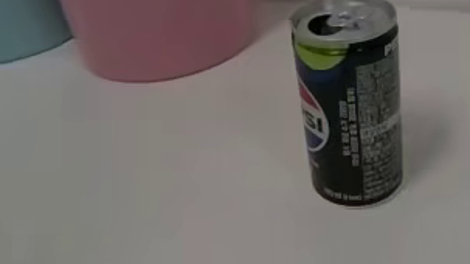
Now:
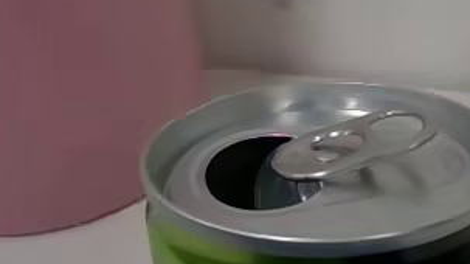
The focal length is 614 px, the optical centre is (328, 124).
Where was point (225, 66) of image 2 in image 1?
[261, 0]
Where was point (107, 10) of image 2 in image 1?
out of view
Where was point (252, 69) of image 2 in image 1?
[278, 1]
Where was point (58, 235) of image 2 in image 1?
[172, 79]
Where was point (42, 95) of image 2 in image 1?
out of view
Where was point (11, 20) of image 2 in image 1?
out of view
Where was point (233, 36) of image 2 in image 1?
out of view
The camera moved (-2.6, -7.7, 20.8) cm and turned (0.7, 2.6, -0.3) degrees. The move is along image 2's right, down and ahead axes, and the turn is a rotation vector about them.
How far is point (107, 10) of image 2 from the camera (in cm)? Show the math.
Match in image 1: out of view, so can't triangulate
Depth ≈ 22.8 cm
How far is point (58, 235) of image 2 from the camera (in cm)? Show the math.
Match in image 1: (172, 79)
Lens distortion: small
Corrected for the turn = (172, 79) rotated by (-0.7, -2.6, 0.3) degrees = (142, 85)
Disparity in y = 85 − 235 = -150 px
Pixels from centre = 85 − 124 = -39 px
Depth = (focal length × move down − pixels from centre × move ahead) / disparity = (614 × (-7.7) − (-39) × 20.8) / (-150) = (-4727.8 − (-811.2)) / (-150) = -3916.6 / (-150) = 26.1 cm
